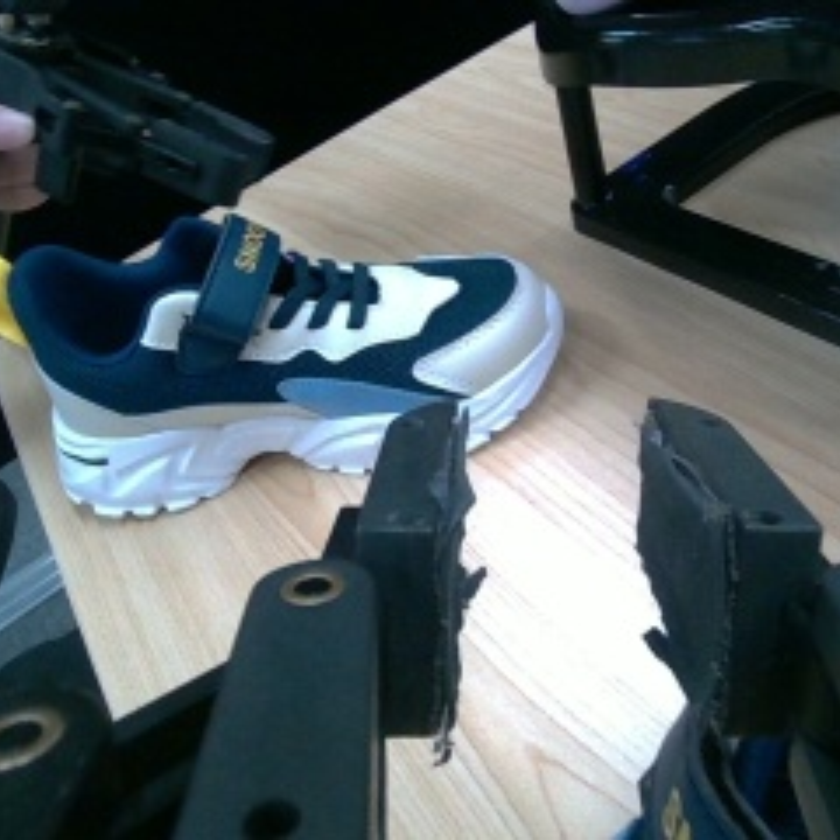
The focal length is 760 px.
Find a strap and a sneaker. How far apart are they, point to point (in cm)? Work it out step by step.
Strap: at (246, 260), depth ≈ 26.8 cm
Sneaker: at (229, 351), depth ≈ 26.9 cm
Offset in the image plane ≈ 3.3 cm
Depth offset = 26.9 - 26.8 = 0.1 cm
Distance = sqrt(offset in the image plane^2 + depth offset^2) = sqrt(3.3^2 + 0.1^2) = 3.3 cm
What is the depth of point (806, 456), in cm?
25.5
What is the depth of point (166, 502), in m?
0.32
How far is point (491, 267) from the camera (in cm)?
29.8
